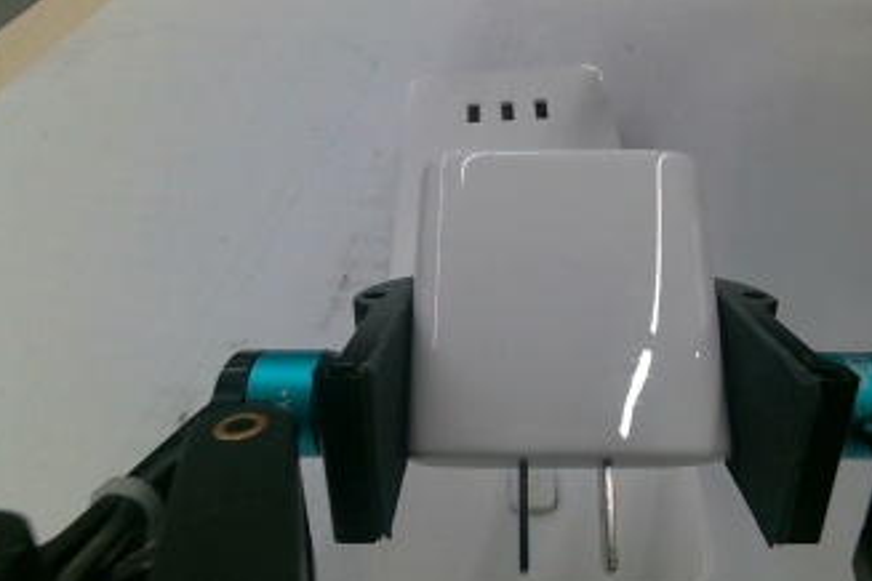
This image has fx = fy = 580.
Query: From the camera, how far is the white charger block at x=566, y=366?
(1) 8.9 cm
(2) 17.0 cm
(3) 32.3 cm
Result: (1)
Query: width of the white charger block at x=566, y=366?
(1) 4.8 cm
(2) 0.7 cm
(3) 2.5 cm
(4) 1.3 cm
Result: (1)
